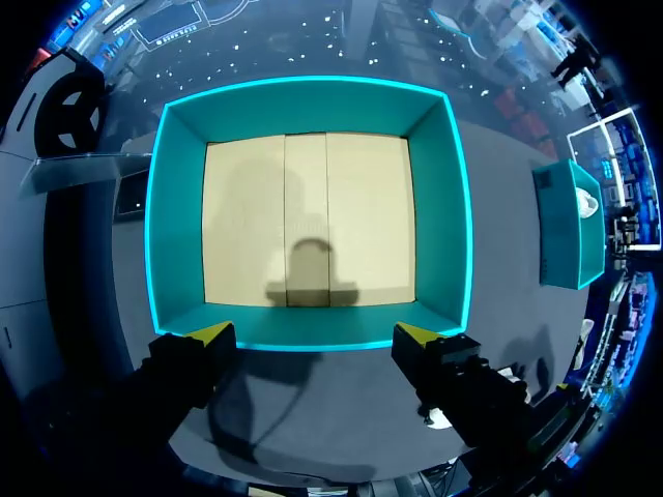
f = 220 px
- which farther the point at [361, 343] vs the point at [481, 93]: The point at [481, 93]
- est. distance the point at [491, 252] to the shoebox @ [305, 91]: 43.3cm
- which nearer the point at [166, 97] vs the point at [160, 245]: The point at [160, 245]
